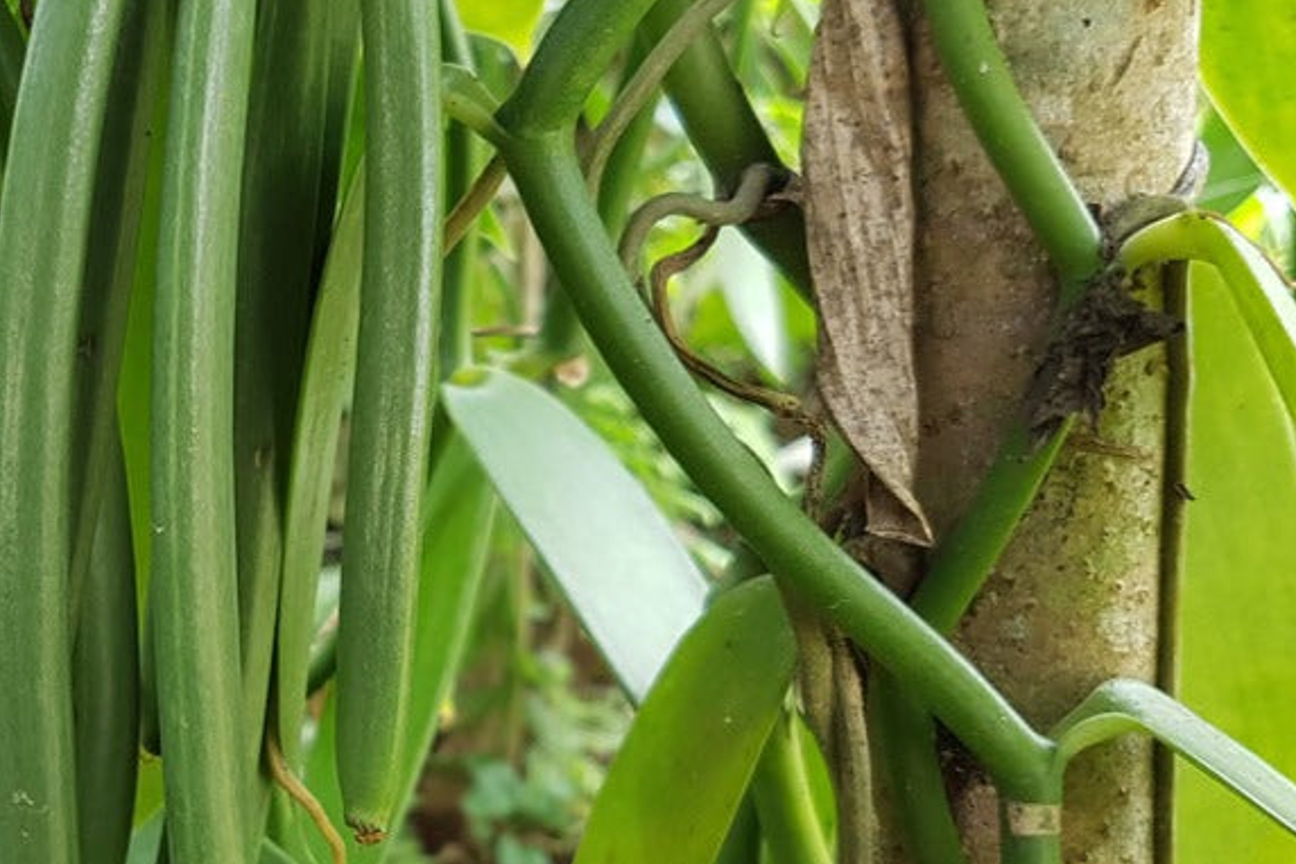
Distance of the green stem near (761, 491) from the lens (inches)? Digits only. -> 14.9
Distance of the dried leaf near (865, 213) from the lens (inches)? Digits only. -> 16.0
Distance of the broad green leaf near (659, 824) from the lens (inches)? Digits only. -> 17.2
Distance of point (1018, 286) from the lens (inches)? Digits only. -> 15.9
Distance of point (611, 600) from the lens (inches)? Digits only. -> 19.0
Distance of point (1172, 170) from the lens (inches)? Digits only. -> 15.8
